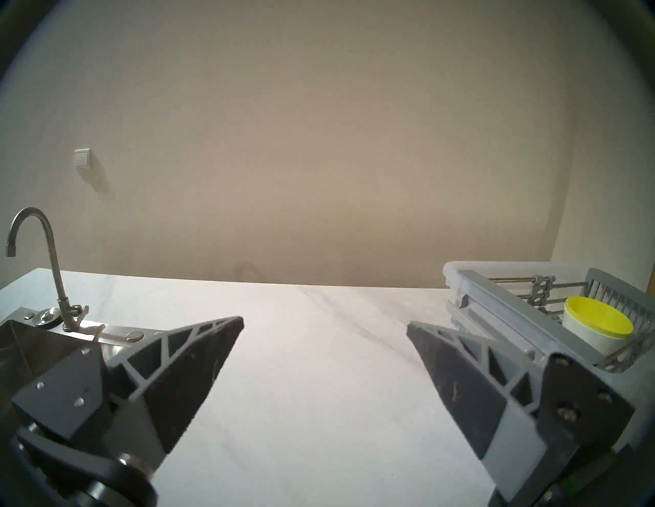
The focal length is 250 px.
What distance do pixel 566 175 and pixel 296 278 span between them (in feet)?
4.705

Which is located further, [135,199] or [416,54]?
[135,199]

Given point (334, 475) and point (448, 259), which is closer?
point (334, 475)

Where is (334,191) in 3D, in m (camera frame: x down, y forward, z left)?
(-0.237, 0.965, -0.035)

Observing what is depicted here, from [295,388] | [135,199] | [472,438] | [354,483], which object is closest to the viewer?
[472,438]

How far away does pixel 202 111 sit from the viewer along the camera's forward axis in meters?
0.818

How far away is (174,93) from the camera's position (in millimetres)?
783

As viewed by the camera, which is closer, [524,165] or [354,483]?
[354,483]

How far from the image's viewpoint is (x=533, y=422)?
0.043 meters

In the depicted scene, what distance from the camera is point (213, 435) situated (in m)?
0.312

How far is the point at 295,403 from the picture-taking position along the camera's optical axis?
38.3 centimetres

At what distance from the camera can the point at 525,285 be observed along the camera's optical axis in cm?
38.0

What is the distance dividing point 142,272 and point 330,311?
34.41 inches

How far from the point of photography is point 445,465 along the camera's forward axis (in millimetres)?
286

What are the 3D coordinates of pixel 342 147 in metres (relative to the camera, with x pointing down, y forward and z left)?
(-0.392, 0.911, -0.063)

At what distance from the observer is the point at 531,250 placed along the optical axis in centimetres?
115.4

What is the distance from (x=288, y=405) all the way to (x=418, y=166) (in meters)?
0.932

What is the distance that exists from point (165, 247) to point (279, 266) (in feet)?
1.573

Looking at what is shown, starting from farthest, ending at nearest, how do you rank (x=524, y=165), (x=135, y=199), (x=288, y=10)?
(x=524, y=165)
(x=135, y=199)
(x=288, y=10)

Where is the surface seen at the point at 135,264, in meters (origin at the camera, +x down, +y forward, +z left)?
(0.051, 0.978, 0.816)

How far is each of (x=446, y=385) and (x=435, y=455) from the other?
13.77 inches

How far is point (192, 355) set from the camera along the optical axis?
0.247 feet

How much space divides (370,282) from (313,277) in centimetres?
26.0
